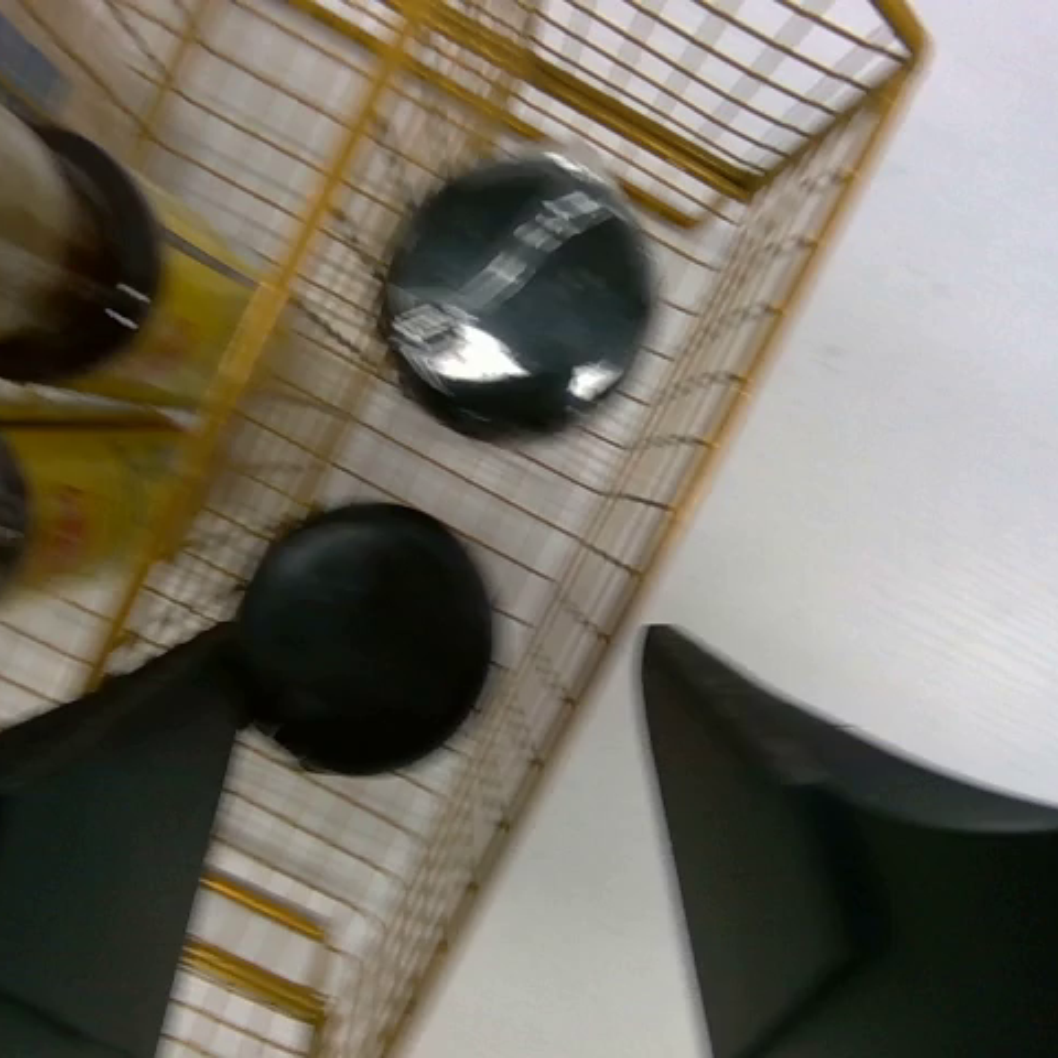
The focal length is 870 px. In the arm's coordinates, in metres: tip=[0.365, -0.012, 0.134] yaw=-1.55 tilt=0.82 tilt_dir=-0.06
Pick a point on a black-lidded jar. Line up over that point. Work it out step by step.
Black-lidded jar: pixel (362, 635)
Spot straight below the gripper: (442, 640)
Offset right in the image ≈ -0.013 m
Offset up in the image ≈ 0.004 m
Image right, in the arm's axes = (cos(yaw), sin(yaw)) = (cos(-1.55), sin(-1.55)) = (0.021, -1.000)
Image up, in the arm's axes = (-sin(yaw), cos(yaw)) = (1.000, 0.021)
Move = offset right × image right + offset up × image up = -0.013 × (0.021, -1.000) + 0.004 × (1.000, 0.021) = (0.004, 0.013) m
Target = tip + move = (0.365, -0.012) + (0.004, 0.013) = (0.369, 0.001) m
Length of the move = √(0.004² + 0.013²) = 0.014 m
Lined up already (within 0.02 m)? 0.014 < 0.02, so yes
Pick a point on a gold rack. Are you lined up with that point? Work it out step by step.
Gold rack: pixel (838, 133)
Spot straight below the gripper: (442, 640)
Offset right in the image ≈ 0.085 m
Offset up in the image ≈ 0.102 m
Image right, in the arm's axes = (cos(yaw), sin(yaw)) = (cos(-1.55), sin(-1.55)) = (0.021, -1.000)
Image up, in the arm's axes = (-sin(yaw), cos(yaw)) = (1.000, 0.021)
Move = offset right × image right + offset up × image up = 0.085 × (0.021, -1.000) + 0.102 × (1.000, 0.021) = (0.104, -0.083) m
Target = tip + move = (0.365, -0.012) + (0.104, -0.083) = (0.469, -0.095) m
Length of the move = √(0.104² + (-0.083)²) = 0.133 m
Lined up (within 0.02 m)? 0.133 ≥ 0.02, so no
